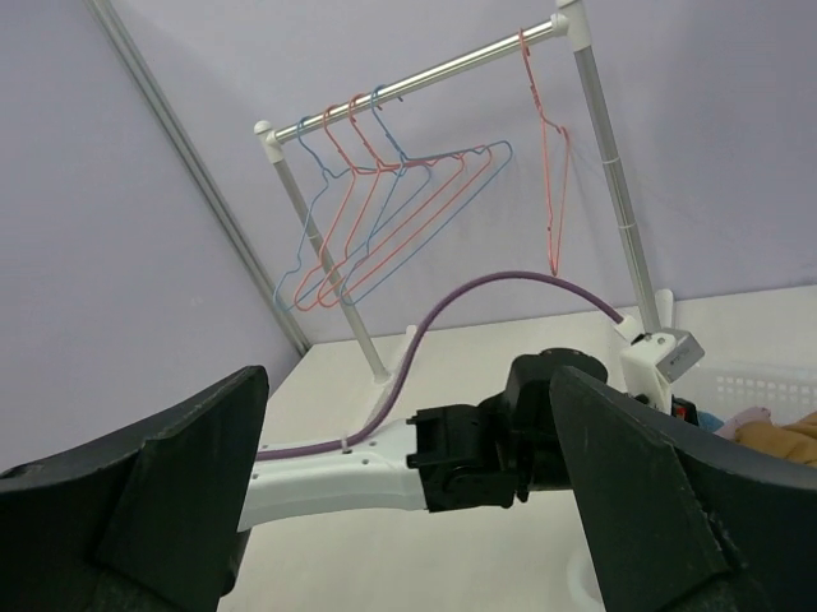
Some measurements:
Operator: My fingers vs the tan fabric at (x=793, y=443): how far apart, left to right? Answer in cm. Round it. Write numbers in words.
Robot: Right thirty-one centimetres.
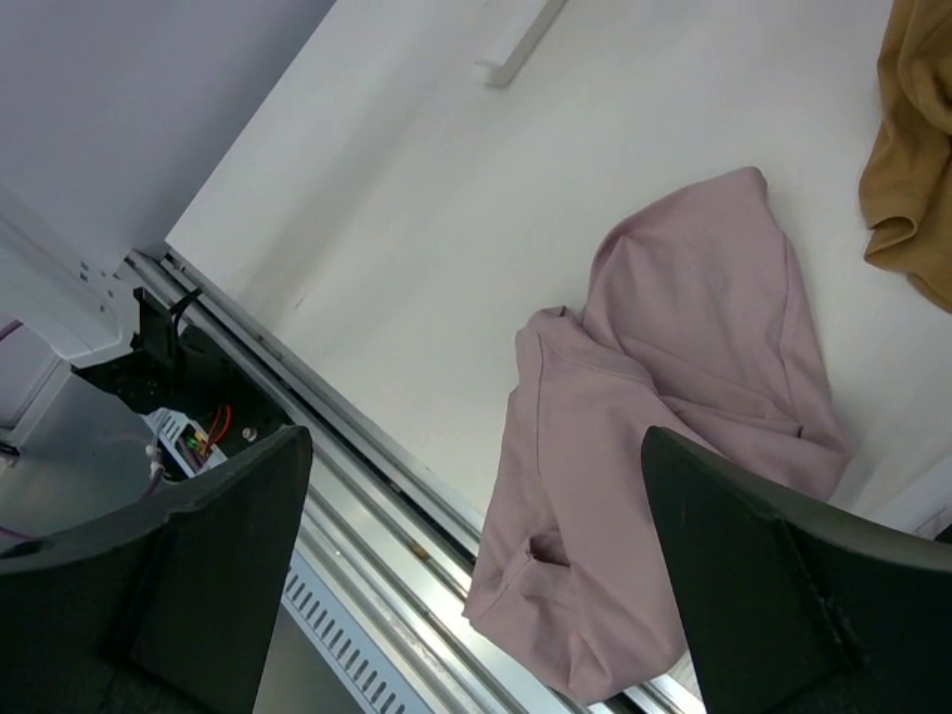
Operator: My fingers vs the tan fabric at (x=908, y=177): how far apart, left to right? Answer in cm. Round it. Write numbers in words.
Robot: Right twenty-seven centimetres.
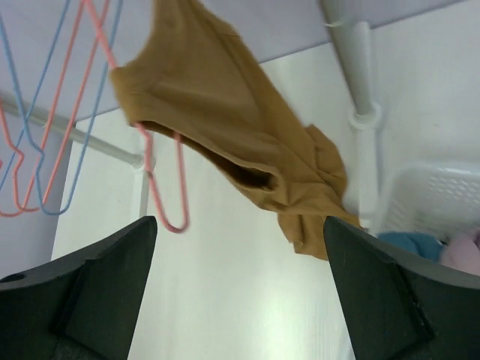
Operator: My fingers vs the tan fabric at (x=196, y=84): how far apart, left to right? Answer in cm. Round it. Write numbers in words.
Robot: Left four centimetres.
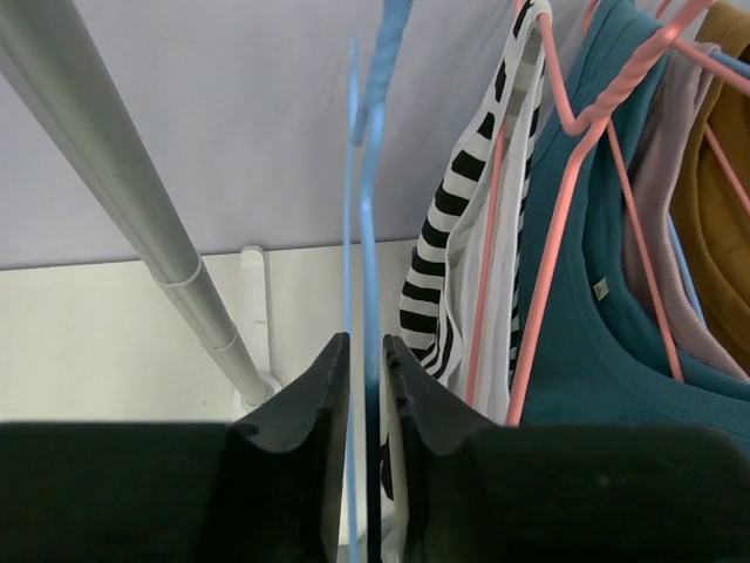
Operator: My fingers vs the teal garment at (x=587, y=380): how far apart, left to right? Answer in cm. Round it. Write numbers in words.
Robot: Right fifteen centimetres.
